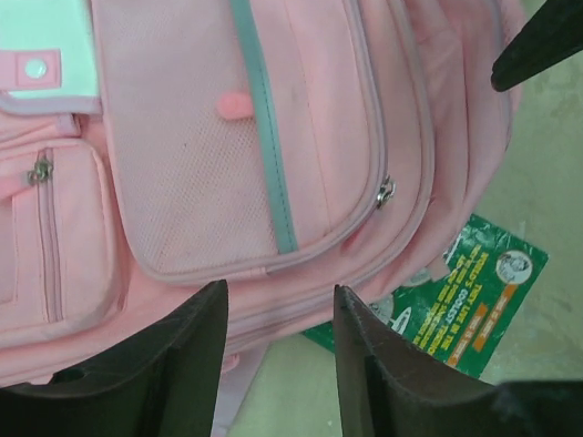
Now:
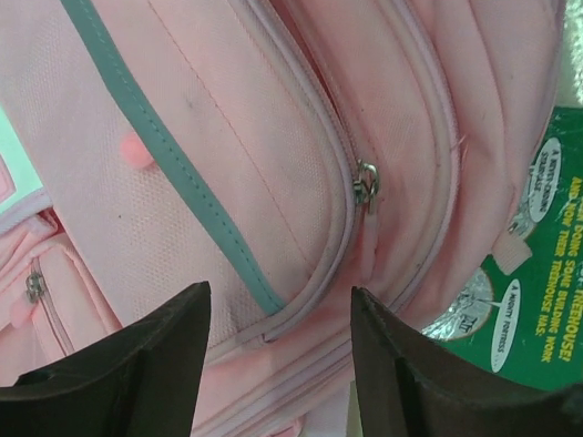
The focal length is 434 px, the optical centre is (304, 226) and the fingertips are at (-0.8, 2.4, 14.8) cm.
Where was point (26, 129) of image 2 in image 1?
[110, 47]
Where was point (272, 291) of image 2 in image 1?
[293, 236]
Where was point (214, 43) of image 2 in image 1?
[328, 71]
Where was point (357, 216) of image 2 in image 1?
[372, 208]
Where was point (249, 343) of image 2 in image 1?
[251, 270]
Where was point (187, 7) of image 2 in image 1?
[320, 44]
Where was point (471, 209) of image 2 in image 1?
[424, 238]
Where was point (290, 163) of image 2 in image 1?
[345, 159]
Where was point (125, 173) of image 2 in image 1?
[207, 116]
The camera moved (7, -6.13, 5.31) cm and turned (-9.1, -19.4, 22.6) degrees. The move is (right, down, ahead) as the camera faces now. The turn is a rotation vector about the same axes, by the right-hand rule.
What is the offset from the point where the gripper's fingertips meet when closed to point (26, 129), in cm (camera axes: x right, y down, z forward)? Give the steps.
Same point in image 1: (110, 47)
Lens distortion: small
With the camera's turn undone = (110, 47) rotated by (9.1, 19.4, -22.6) degrees = (196, 46)
Shift in x = 196 - 26 = 170 px
Pixels from centre = 196 - 304 = -108 px
Depth = (focal length * move right - pixels from centre * move ahead) / shift = (434 * 7 - (-108) * 5.31) / 170 = (3038 - (-573.48)) / 170 = 3611.48 / 170 = 21.2 cm
Right of the camera ≈ -13.8 cm
Down from the camera ≈ -4.8 cm
From the fingertips = (right, down, depth) - fingertips = (-13.8, -4.8, 21.2) - (-0.8, 2.4, 14.8) = (-13.0, -7.2, 6.4) cm
Is that point where the fingertips would close? no
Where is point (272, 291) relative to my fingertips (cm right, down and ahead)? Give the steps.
Same point in image 1: (293, 236)
Lens distortion: small
With the camera's turn undone = (293, 236) rotated by (9.1, 19.4, -22.6) degrees = (432, 140)
Shift in x = 432 - 272 = 160 px
Pixels from centre = 432 - 304 = 128 px
Depth = (focal length * move right - pixels from centre * move ahead) / shift = (434 * 7 - 128 * 5.31) / 160 = (3038 - 679.68) / 160 = 2358.32 / 160 = 14.7 cm
Right of the camera = (x - centre x) * depth / focal length = (272 - 304) * 14.7 / 434 = -1.1 cm
Down from the camera = (y - centre y) * depth / focal length = (291 - 226) * 14.7 / 434 = 2.2 cm
From the fingertips = (right, down, depth) - fingertips = (-1.1, 2.2, 14.7) - (-0.8, 2.4, 14.8) = (-0.3, -0.2, -0.1) cm
Is that point where the fingertips would close? yes
